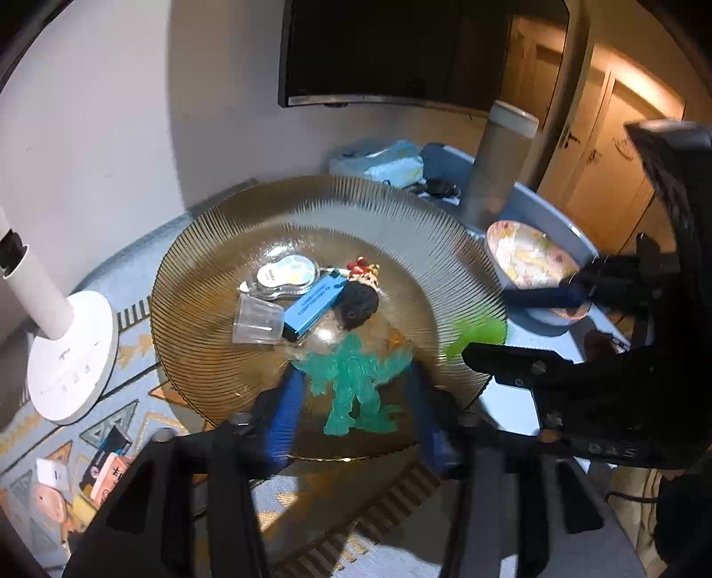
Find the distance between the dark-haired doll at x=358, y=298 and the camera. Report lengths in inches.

9.0 in

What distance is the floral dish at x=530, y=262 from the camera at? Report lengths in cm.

34.3 cm

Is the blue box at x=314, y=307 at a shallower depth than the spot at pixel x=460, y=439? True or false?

false

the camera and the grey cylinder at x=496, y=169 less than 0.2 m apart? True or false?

false

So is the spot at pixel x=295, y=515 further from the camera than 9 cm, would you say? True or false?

true

